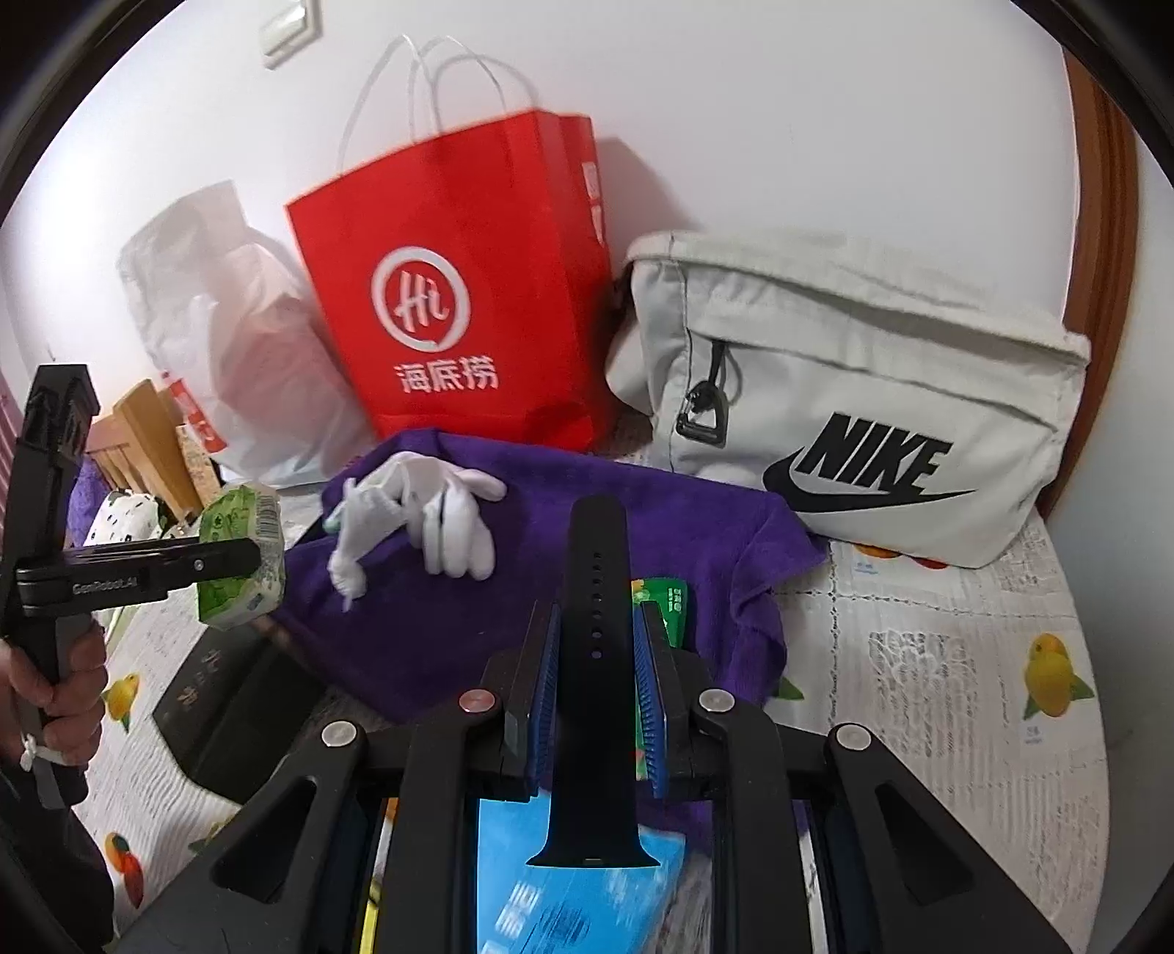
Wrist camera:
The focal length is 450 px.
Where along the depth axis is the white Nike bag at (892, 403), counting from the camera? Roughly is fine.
About 8 inches.
